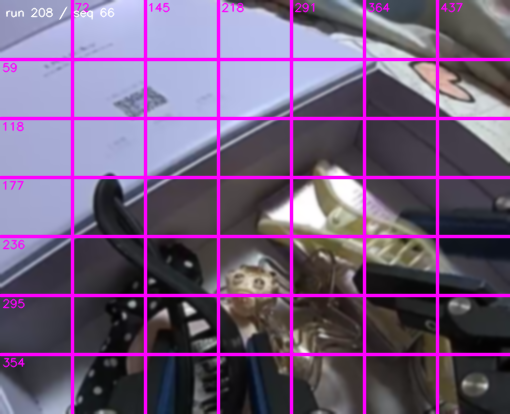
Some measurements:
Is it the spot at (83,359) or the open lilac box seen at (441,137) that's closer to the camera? The spot at (83,359).
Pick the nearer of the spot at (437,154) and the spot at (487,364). The spot at (487,364).
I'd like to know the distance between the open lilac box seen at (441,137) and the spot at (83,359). 19.3 centimetres.
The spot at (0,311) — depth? 11.3 centimetres.
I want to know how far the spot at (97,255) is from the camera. 13.3 centimetres.
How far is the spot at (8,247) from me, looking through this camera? 11.5 centimetres.
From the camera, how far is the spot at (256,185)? 18.1 centimetres.
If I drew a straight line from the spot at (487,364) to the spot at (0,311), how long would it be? 15.0 centimetres.
